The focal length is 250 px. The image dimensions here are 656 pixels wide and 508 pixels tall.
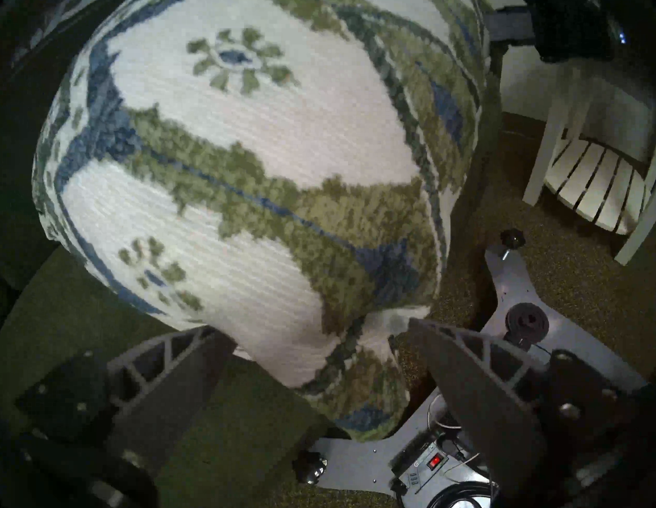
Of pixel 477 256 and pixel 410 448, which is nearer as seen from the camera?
pixel 410 448

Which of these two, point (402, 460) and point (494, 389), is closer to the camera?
point (494, 389)

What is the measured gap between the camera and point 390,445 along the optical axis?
18.22 inches

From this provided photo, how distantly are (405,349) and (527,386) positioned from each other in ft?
2.108

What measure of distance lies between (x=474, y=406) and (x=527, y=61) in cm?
156.4

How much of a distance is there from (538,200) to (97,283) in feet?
3.919

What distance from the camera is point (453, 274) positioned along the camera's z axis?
2.410ft

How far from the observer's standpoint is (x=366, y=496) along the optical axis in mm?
478

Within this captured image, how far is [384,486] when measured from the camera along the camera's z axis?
1.370 feet

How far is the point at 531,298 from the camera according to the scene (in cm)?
55.3

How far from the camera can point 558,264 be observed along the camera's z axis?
66.9cm

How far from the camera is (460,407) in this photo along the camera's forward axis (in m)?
0.078

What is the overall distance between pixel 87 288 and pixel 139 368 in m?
0.318

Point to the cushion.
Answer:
(355,372)

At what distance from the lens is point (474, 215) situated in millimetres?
839

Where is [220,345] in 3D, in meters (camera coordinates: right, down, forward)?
(-0.042, 0.036, 0.095)

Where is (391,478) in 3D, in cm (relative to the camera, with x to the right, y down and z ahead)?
(12.3, 43.5, 42.3)

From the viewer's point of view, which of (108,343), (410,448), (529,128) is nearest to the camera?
(108,343)
